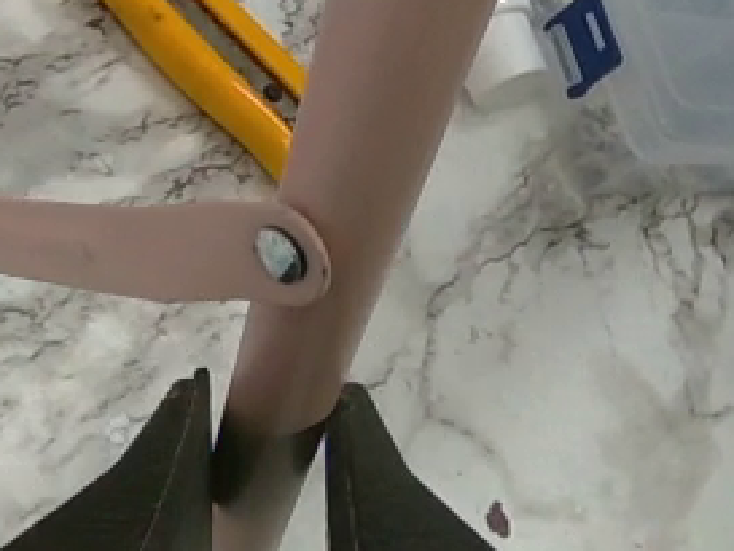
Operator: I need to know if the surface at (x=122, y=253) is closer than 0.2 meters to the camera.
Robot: yes
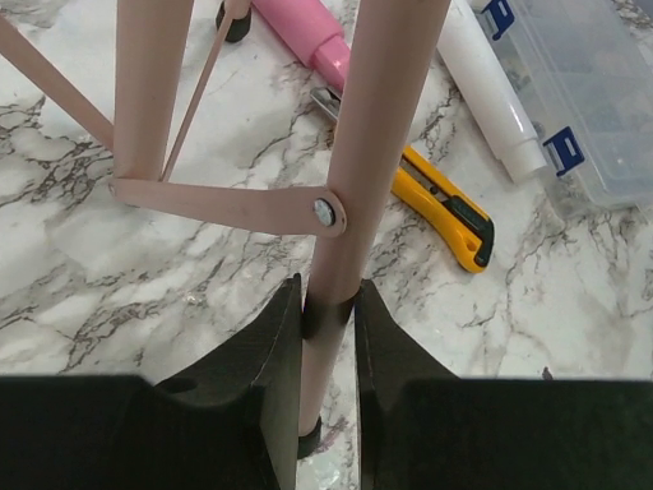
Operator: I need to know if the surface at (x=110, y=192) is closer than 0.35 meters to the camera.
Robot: yes
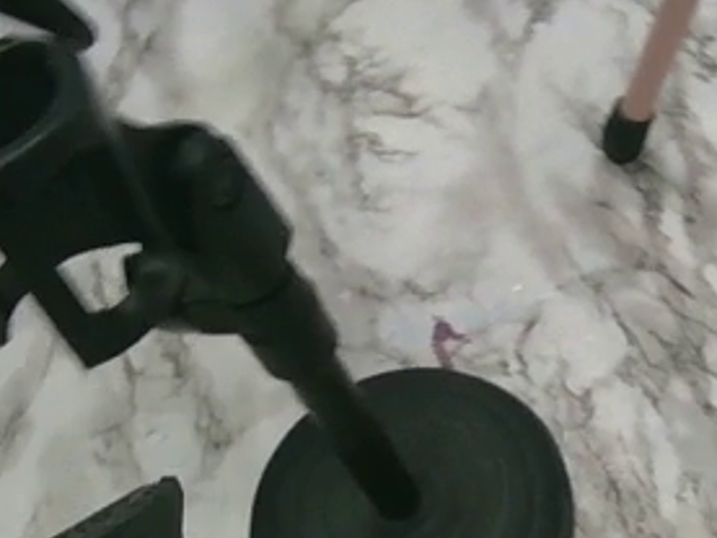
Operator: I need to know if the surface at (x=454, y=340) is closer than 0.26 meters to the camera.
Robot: no
